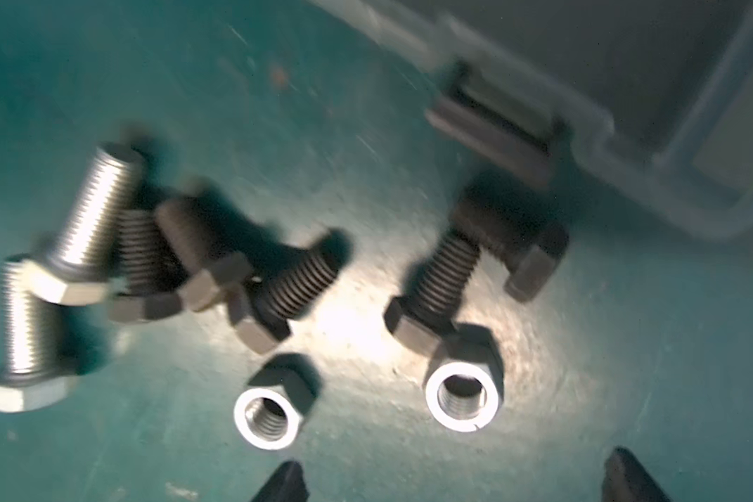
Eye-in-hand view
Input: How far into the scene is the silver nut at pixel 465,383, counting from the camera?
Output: That's 15.7 cm.
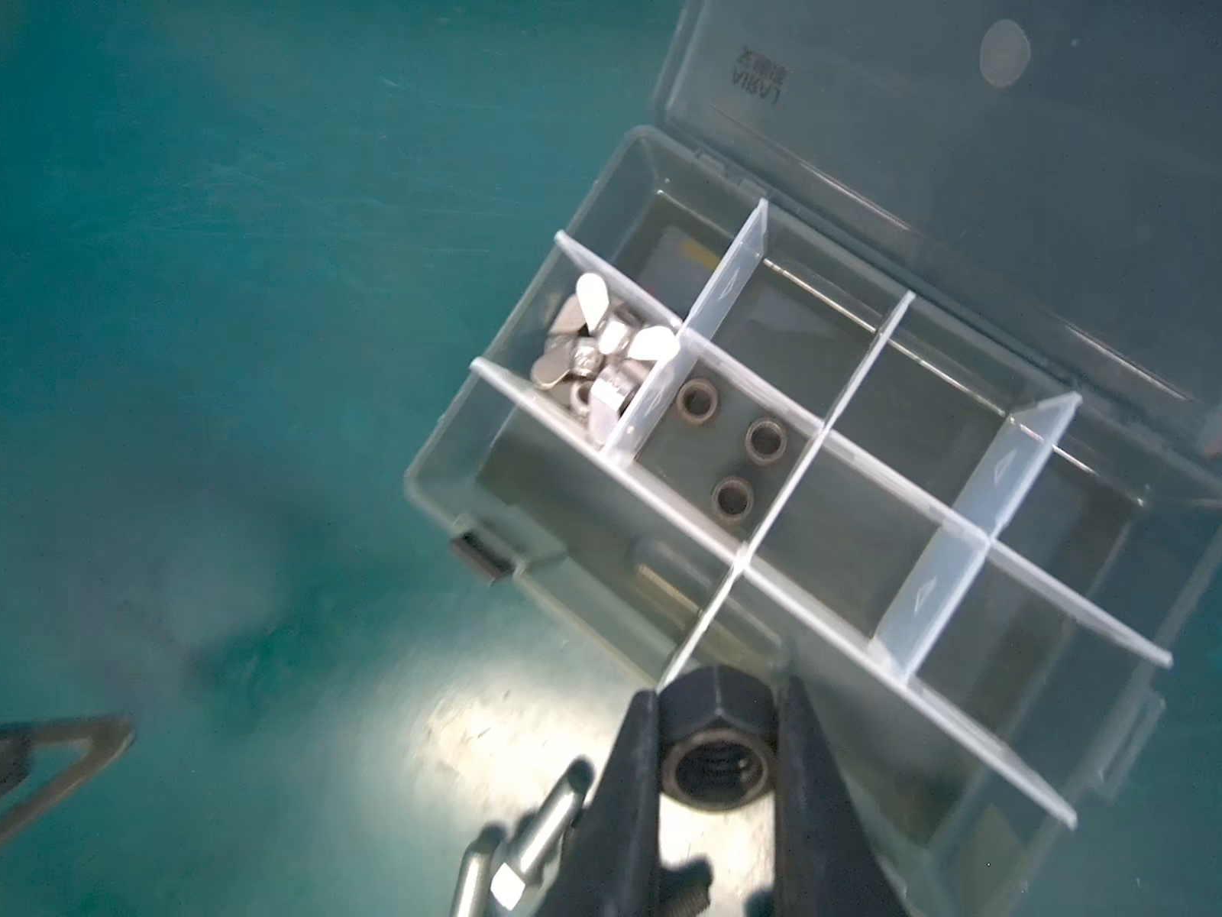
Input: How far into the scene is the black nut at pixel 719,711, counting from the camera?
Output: That's 8.1 cm.
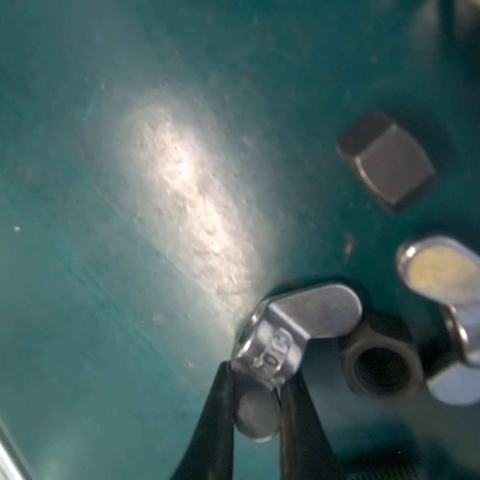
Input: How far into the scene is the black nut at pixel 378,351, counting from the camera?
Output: That's 8.4 cm.
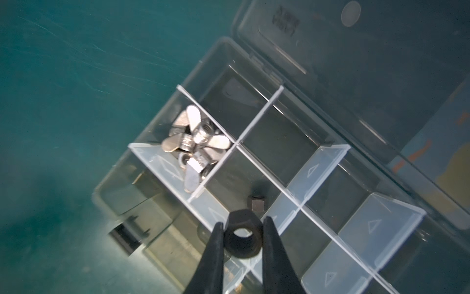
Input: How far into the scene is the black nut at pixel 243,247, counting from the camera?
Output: That's 8.5 cm.
